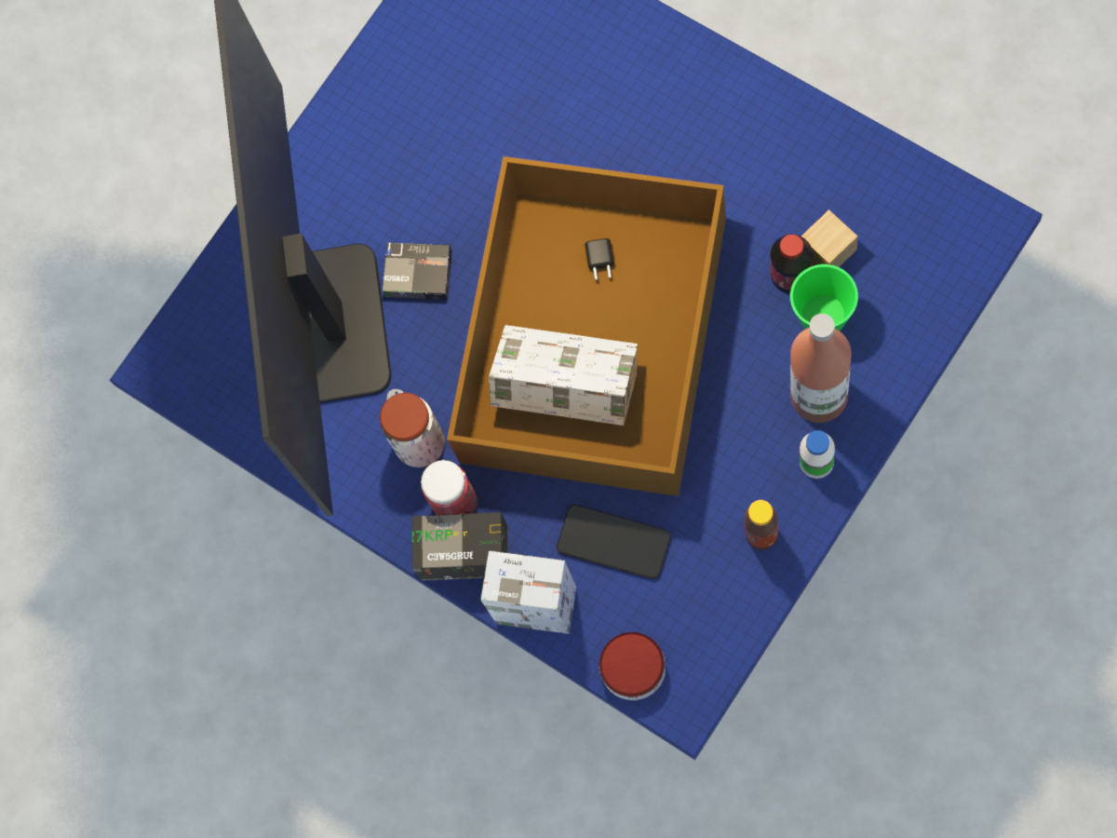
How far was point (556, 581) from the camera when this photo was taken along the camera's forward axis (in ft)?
9.406

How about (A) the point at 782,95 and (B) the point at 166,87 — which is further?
(B) the point at 166,87

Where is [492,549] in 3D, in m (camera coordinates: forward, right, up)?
(2.975, -0.085, -0.170)

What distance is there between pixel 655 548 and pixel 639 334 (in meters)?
0.301

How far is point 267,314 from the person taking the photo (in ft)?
8.895

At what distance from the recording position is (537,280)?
10.336ft

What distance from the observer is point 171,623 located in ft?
12.213

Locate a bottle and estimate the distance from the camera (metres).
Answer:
(816,454), 2.951 metres

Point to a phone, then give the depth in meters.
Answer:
[613, 541], 3.034 meters

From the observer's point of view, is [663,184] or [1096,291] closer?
[663,184]

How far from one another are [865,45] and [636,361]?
3.506 feet

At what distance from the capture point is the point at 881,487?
12.038 feet

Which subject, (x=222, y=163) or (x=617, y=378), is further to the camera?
(x=222, y=163)

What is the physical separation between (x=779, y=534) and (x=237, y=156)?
0.878 metres

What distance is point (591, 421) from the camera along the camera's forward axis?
121.56 inches

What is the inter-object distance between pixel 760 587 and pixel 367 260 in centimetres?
71.0

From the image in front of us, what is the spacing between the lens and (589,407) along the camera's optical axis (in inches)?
119.01

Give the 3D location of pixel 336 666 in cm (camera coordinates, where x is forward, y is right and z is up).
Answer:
(367.6, -35.7, -39.7)

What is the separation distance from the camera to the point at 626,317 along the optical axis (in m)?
3.123
